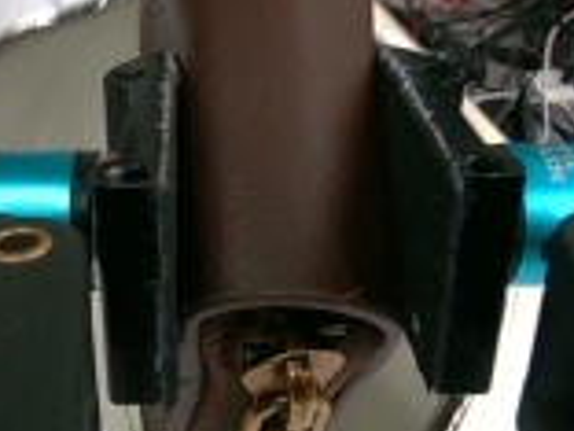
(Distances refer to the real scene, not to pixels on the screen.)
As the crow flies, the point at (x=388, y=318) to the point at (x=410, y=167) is 0.02 meters.
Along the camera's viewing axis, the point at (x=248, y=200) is 0.10 meters out.
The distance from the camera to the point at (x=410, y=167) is 0.10 meters.
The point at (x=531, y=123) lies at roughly 1.37 meters from the camera.
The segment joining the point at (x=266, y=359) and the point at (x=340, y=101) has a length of 0.03 meters.
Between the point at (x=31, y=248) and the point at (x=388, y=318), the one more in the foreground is the point at (x=31, y=248).
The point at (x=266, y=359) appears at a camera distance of 0.10 meters.
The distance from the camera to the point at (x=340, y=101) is 0.10 meters.
